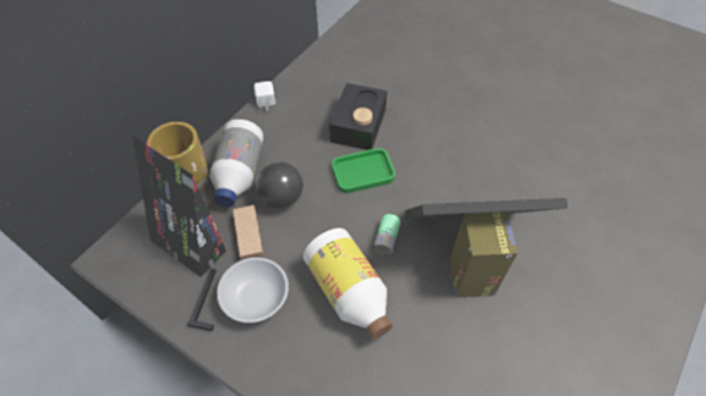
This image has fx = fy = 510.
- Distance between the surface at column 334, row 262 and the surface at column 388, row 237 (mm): 100
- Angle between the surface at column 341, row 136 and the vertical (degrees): 0
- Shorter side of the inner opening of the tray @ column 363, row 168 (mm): 55
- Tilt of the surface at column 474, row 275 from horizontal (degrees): 90
